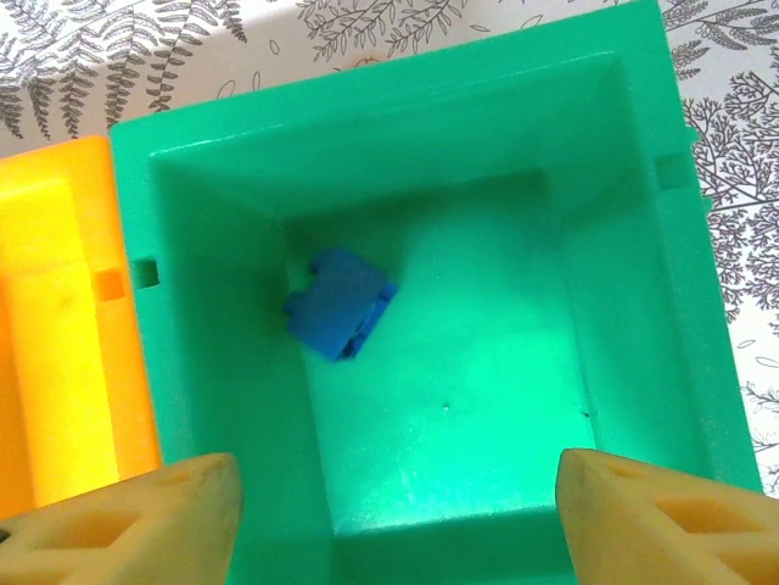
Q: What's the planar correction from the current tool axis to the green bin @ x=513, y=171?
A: 4.0 cm to the right and 4.1 cm up should do it.
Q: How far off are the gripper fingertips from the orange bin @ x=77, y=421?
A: I'd put it at 16.0 cm.
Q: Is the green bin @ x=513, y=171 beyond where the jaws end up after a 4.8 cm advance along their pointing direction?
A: Yes.
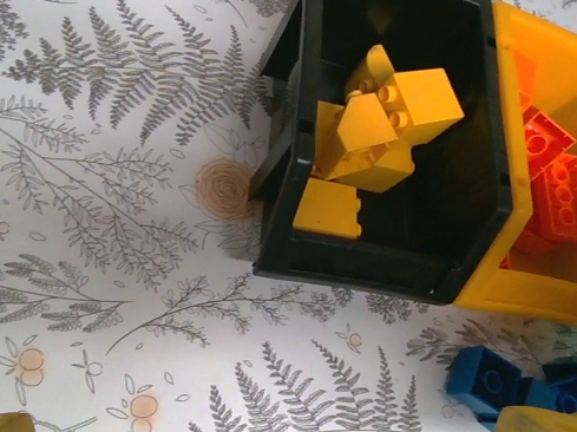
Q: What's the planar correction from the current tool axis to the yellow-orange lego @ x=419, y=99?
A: 8.6 cm to the right and 4.3 cm up should do it.
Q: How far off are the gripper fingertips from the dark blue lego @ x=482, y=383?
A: I'd put it at 21.9 cm.
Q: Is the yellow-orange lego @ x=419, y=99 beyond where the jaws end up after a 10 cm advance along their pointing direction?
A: Yes.
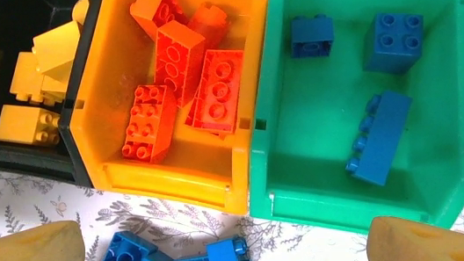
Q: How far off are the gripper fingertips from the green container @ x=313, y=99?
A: I'd put it at 20.2 cm.
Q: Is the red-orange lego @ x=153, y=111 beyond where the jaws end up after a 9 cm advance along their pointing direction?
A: Yes.
